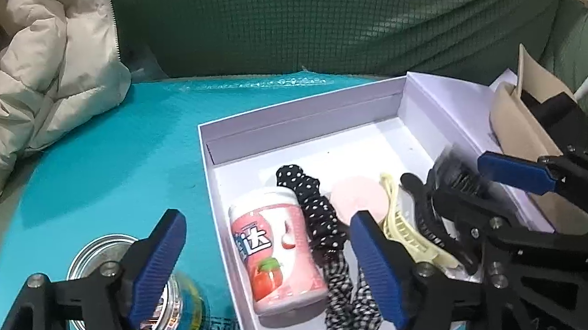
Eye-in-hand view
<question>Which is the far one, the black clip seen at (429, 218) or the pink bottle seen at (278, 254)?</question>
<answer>black clip</answer>
